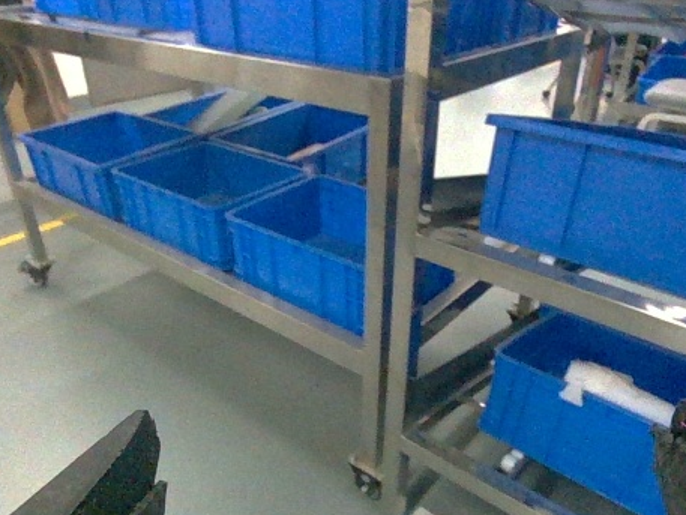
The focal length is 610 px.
Please determine whether pixel (365,356) is closer to the camera than pixel (352,56). Answer yes or no.
Answer: no
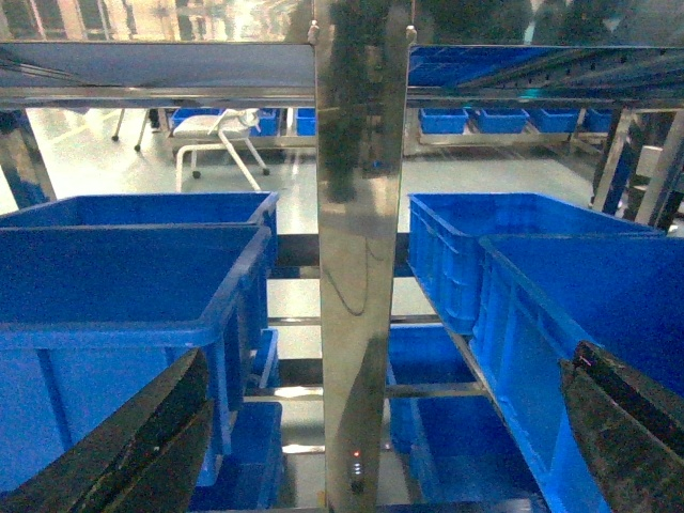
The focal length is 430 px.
Please determine whether pixel (627,377) is closer to the camera than pixel (329,92). Answer yes or no.
Answer: yes
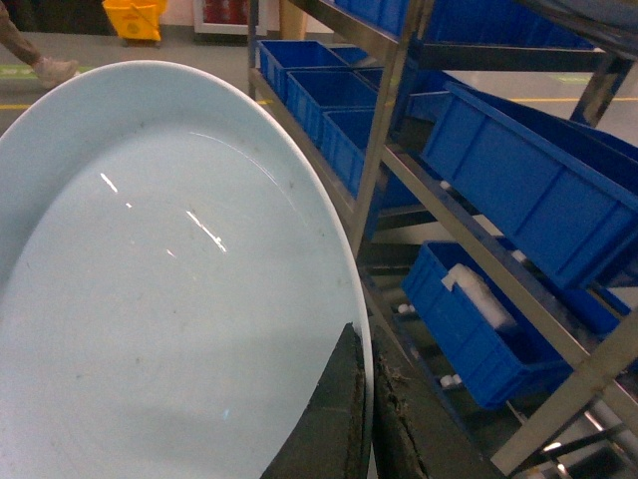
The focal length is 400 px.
Please determine whether pixel (89,442) is closer to the camera than pixel (355,298). Answer yes or no.
Answer: no
